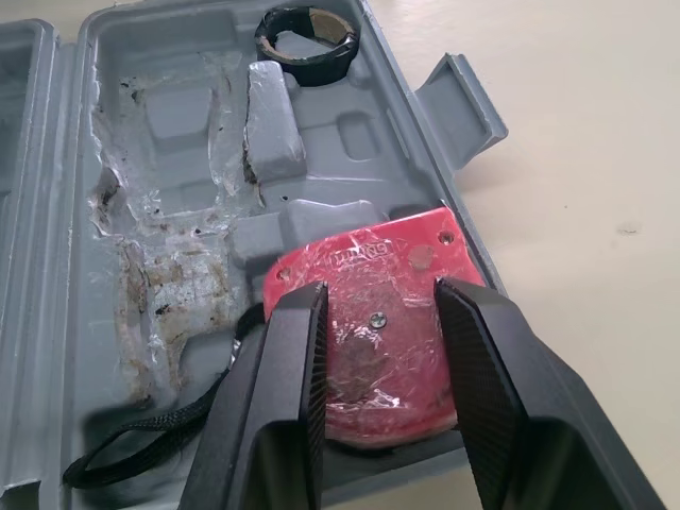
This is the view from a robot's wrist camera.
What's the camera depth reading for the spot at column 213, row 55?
7.5 inches.

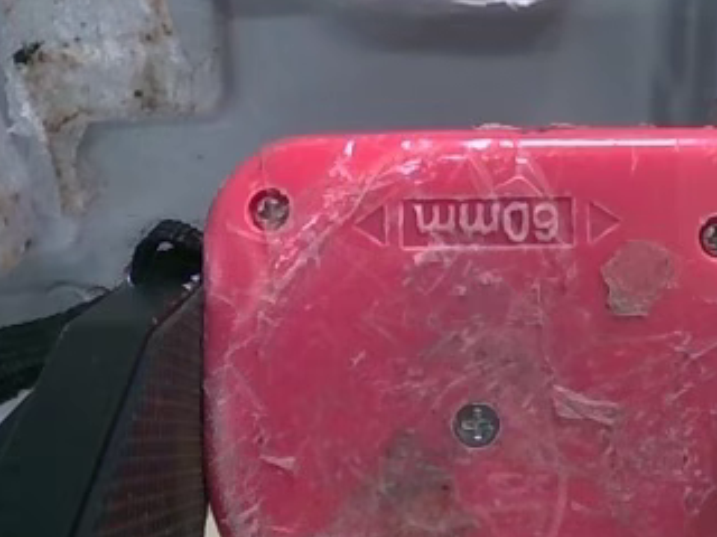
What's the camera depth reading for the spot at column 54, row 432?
2.7 inches.

